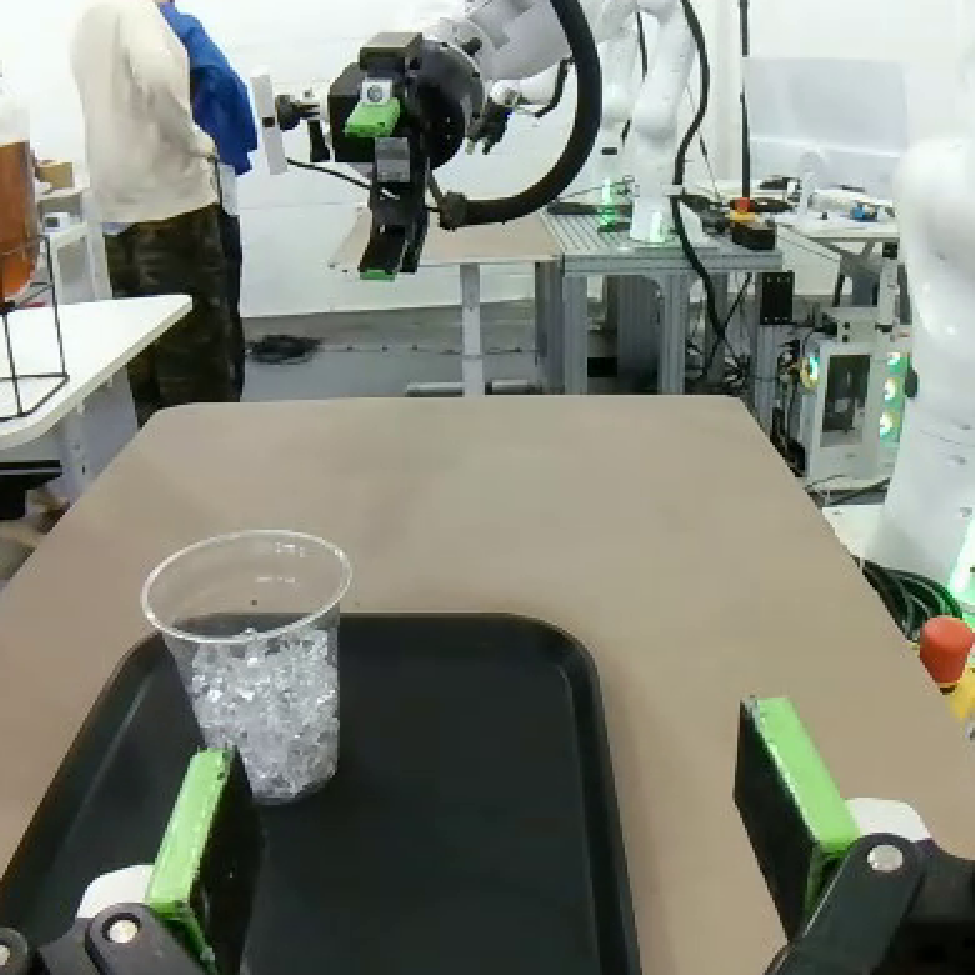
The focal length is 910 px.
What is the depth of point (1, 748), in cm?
42.6
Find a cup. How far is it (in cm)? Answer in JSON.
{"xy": [251, 658], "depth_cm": 35.7}
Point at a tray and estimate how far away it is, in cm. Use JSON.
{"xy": [433, 841], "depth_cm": 37.7}
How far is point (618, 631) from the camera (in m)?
0.525
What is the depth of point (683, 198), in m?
2.450
